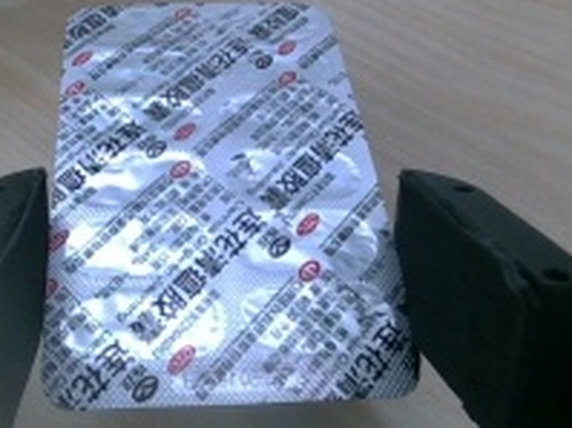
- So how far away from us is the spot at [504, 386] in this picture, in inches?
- About 3.0 inches from the camera.
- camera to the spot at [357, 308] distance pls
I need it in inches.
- I'd say 3.5 inches.
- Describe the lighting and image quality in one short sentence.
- The image is slightly soft and low in resolution, with bright glare reflecting off the shiny foil.
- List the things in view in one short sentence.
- A silver foil blister pack with black and red printing, two black gripper jaws and a light wood-grain surface are in view.
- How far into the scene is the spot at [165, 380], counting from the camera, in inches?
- I'd say 3.1 inches.
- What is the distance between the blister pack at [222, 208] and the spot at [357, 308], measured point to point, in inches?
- Just about 0.9 inches.
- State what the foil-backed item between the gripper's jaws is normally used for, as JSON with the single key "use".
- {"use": "holding and protecting individual doses of medicine"}
